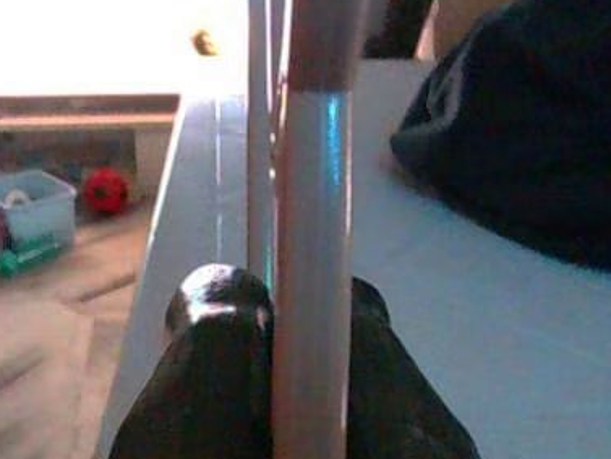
the spot at (x=563, y=244) camera depth ... 319 mm
estimated 3D distance, the spot at (x=482, y=232) to the spot at (x=407, y=365) ... 278 mm
the spot at (x=320, y=326) camera range ... 60 mm
camera distance difference the spot at (x=482, y=232) vs the spot at (x=407, y=365) ... 267 mm
which nearer the spot at (x=456, y=232) vs the spot at (x=239, y=412) ... the spot at (x=239, y=412)
depth to the spot at (x=521, y=338) ... 256 mm
